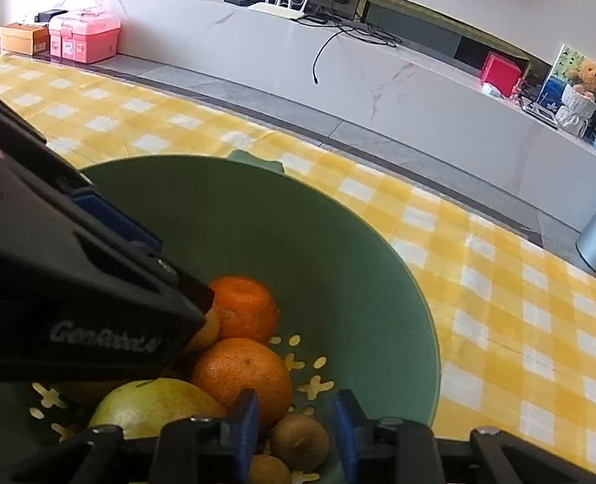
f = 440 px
Q: How much more distant than the brown fruit at pixel 300,440 is the green bowl at pixel 363,263? Reply in plain English.
A: Around 4.0 cm deeper.
Q: Which is closer: the surface at 549,289, the surface at 212,38? Reply in plain English.
A: The surface at 549,289, by the look of it.
Q: Let me know whether the surface at 380,327 is farther from the camera than 40 cm. Reply YES or NO.
A: NO
Q: From the viewpoint of this shot, is the surface at 565,32 under 100 cm away? Reply YES or NO.
A: NO
Q: I'm checking: the surface at 403,439 further than 5.7 cm from the camera? Reply YES or NO.
A: YES
Q: From the camera, how far is the surface at 392,354? Reply in plain English.
A: Maybe 18.8 cm.
